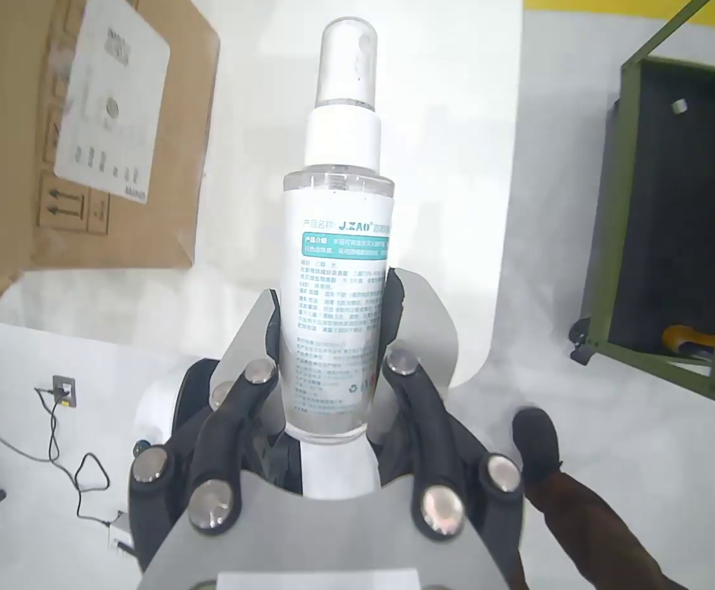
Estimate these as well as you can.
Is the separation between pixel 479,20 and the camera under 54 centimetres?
Yes
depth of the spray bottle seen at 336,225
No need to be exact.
10 centimetres
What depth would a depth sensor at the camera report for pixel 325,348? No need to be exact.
10 centimetres
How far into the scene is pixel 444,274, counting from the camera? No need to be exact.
28 centimetres
